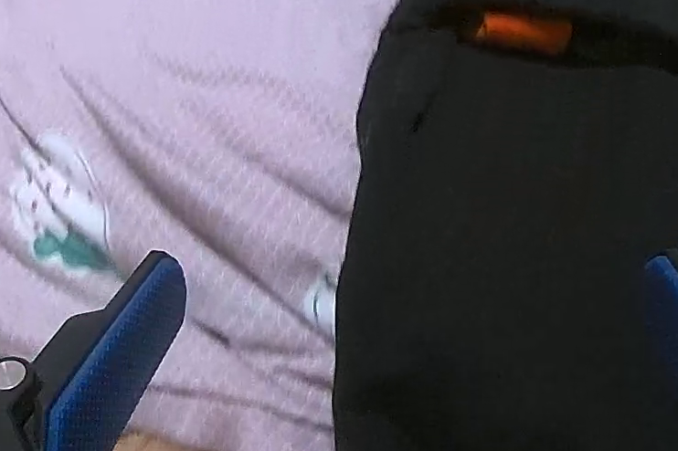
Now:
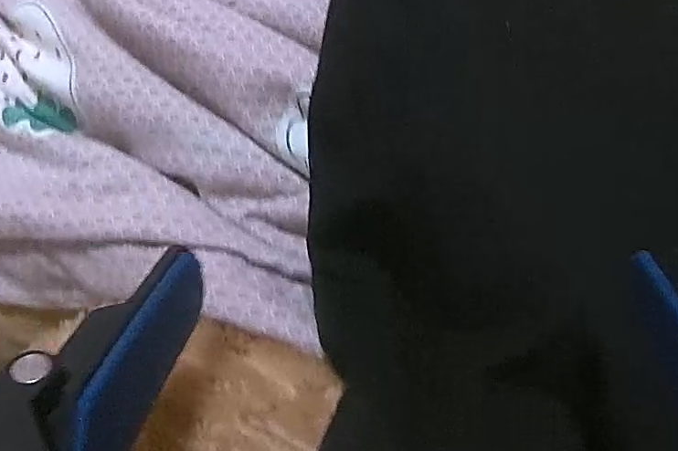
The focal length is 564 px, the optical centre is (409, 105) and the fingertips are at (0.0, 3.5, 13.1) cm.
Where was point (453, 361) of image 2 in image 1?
out of view
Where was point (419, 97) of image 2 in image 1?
[437, 278]
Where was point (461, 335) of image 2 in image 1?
out of view
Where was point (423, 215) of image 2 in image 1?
[438, 386]
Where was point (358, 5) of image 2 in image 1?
[379, 168]
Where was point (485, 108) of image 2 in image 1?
[495, 283]
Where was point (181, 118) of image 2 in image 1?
[214, 278]
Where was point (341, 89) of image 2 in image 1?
[367, 255]
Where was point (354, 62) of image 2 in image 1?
[377, 229]
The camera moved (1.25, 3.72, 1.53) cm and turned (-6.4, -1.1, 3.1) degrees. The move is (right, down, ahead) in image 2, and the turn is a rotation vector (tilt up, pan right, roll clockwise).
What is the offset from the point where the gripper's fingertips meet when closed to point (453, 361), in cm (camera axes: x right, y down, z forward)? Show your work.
In image 1: out of view, so can't triangulate
Estimated depth ~ 13.3 cm
Right of the camera ~ 1.1 cm
Down from the camera ~ 6.5 cm
Offset = (right, down, depth) - fingertips = (1.1, 6.5, 13.3) - (0.0, 3.5, 13.1) = (1.1, 3.0, 0.2) cm
Between the fingers? no
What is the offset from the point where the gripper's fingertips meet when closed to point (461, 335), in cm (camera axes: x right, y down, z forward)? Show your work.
In image 1: out of view, so can't triangulate
Estimated depth ~ 13.7 cm
Right of the camera ~ 1.4 cm
Down from the camera ~ 6.0 cm
Offset = (right, down, depth) - fingertips = (1.4, 6.0, 13.7) - (0.0, 3.5, 13.1) = (1.4, 2.5, 0.6) cm
Between the fingers? no
